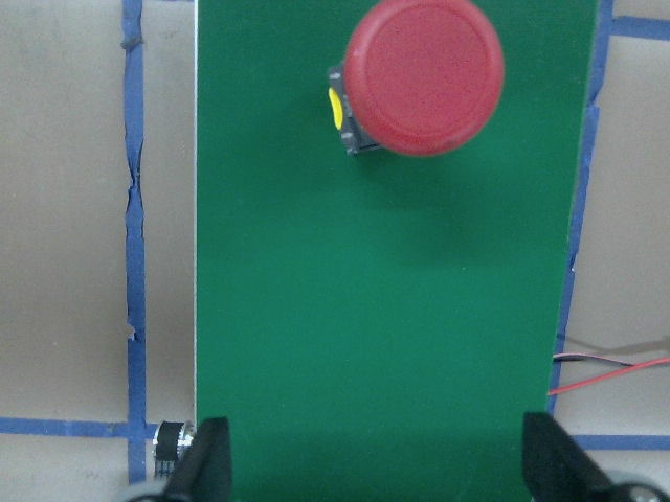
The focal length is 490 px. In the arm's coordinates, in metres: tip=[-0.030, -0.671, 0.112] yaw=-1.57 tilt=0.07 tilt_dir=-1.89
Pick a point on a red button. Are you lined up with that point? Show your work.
Red button: pixel (425, 73)
Where the gripper would land: (359, 376)
Offset right in the image ≈ 0.014 m
Offset up in the image ≈ 0.109 m
Image right, in the arm's axes = (cos(yaw), sin(yaw)) = (cos(-1.57), sin(-1.57)) = (0.001, -1.000)
Image up, in the arm's axes = (-sin(yaw), cos(yaw)) = (1.000, 0.001)
Move = offset right × image right + offset up × image up = 0.014 × (0.001, -1.000) + 0.109 × (1.000, 0.001) = (0.109, -0.014) m
Goal = tip + move = (-0.030, -0.671) + (0.109, -0.014) = (0.079, -0.685) m
Distance to move = √(0.109² + (-0.014)²) = 0.110 m
Lined up (within 0.02 m)? 0.110 ≥ 0.02, so no
